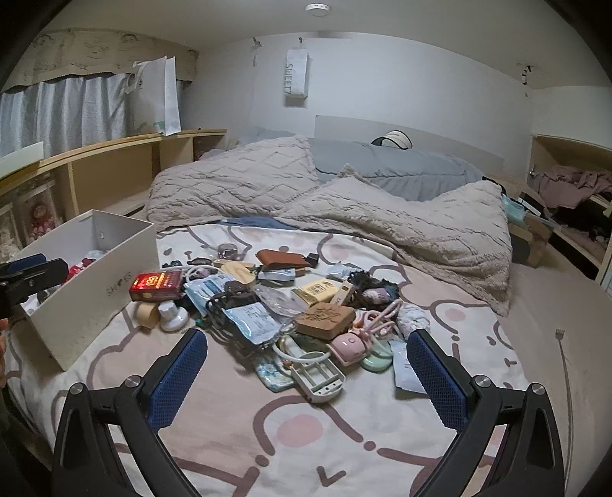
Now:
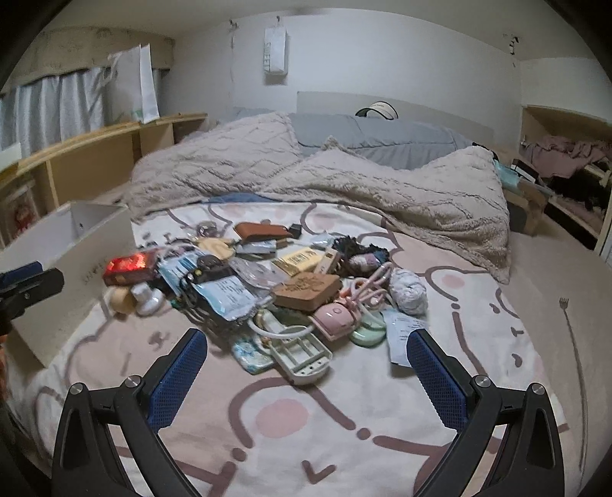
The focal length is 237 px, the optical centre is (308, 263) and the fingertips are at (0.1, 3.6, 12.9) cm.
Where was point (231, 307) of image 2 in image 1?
[257, 332]
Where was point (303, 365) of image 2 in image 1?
[320, 386]
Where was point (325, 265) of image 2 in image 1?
[341, 297]
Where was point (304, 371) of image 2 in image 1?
[320, 391]
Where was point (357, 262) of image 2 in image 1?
[370, 295]
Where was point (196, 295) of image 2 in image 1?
[224, 318]
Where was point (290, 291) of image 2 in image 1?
[310, 320]
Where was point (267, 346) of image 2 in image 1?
[288, 368]
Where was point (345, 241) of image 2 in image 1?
[360, 275]
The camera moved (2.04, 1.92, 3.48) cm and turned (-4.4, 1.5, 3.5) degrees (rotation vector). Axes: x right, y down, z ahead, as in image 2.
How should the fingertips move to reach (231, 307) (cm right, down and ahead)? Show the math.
In image 1: (257, 332)
Lens distortion: too large to triangulate
Depth by eye: about 25.2 cm
Right of the camera: about -8.6 cm
Down from the camera: about 4.9 cm
From the fingertips = (right, down, depth) - fingertips = (-8.6, 4.9, 25.2) - (0.1, 3.6, 12.9) = (-8.7, 1.3, 12.3) cm
Is that point where the fingertips would close? no
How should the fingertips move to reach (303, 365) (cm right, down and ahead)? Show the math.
In image 1: (320, 386)
Lens distortion: too large to triangulate
Depth by eye: about 21.6 cm
Right of the camera: about -0.5 cm
Down from the camera: about 10.0 cm
From the fingertips = (right, down, depth) - fingertips = (-0.5, 10.0, 21.6) - (0.1, 3.6, 12.9) = (-0.6, 6.4, 8.7) cm
Is that point where the fingertips would close? no
